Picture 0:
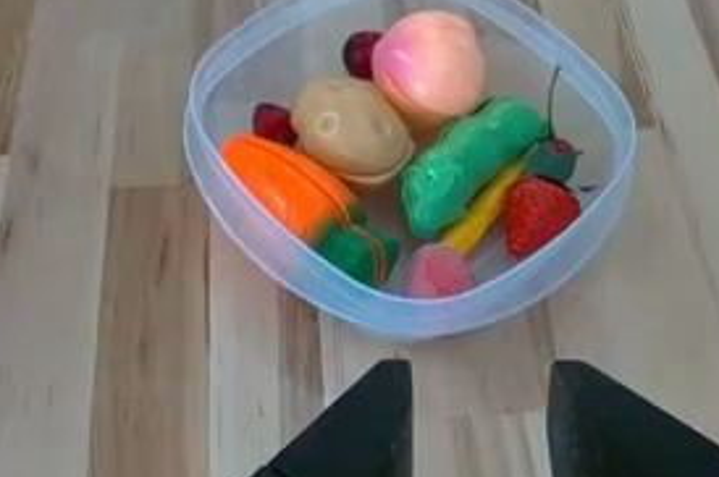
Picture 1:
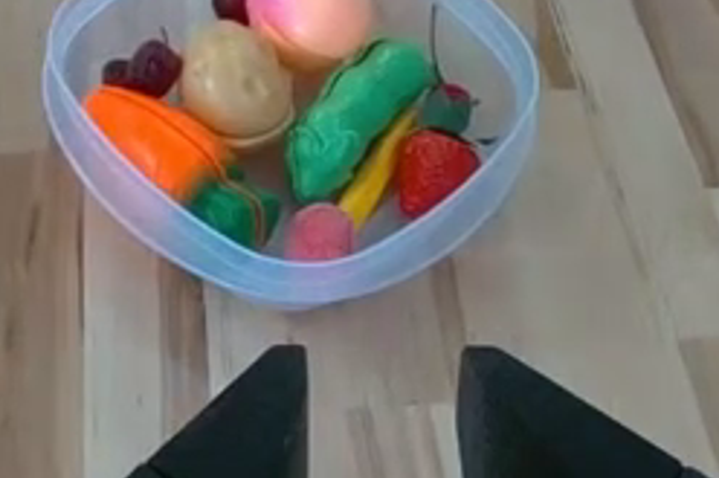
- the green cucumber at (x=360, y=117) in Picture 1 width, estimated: 2.8 cm
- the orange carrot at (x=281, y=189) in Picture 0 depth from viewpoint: 33.8 cm
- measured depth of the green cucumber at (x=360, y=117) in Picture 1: 36.0 cm
